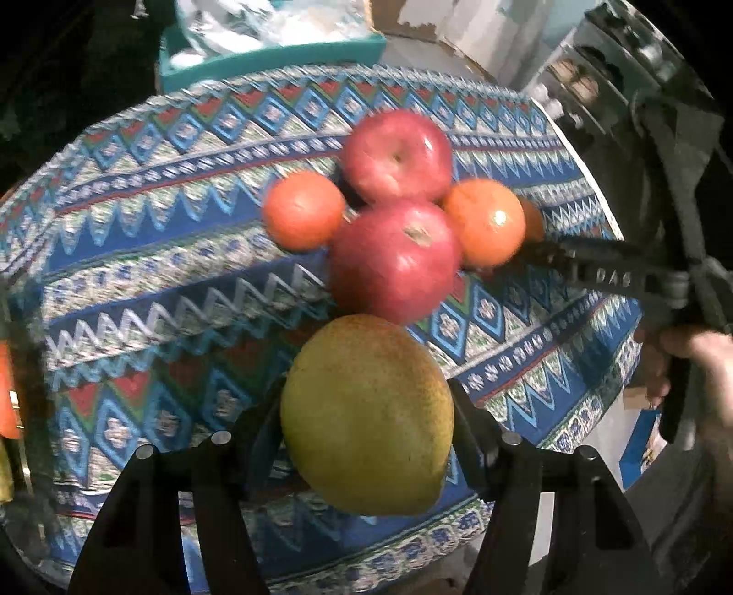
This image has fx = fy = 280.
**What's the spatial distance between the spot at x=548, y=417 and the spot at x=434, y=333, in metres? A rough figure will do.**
about 0.11 metres

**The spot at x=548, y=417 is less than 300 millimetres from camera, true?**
yep

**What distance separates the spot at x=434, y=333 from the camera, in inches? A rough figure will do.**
about 7 inches

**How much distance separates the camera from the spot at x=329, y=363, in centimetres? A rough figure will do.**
about 8 centimetres

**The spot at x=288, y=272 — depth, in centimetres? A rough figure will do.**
about 16 centimetres

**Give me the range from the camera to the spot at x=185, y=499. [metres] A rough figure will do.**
about 0.10 metres

